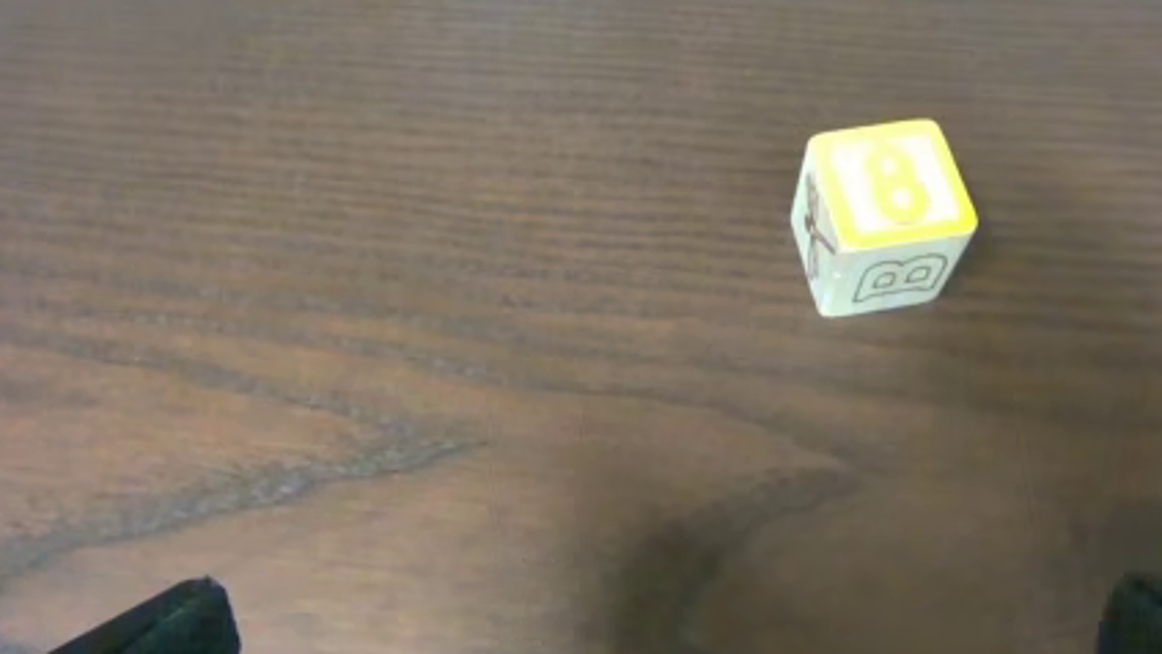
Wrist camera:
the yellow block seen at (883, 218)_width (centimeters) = 4
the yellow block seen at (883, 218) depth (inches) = 7
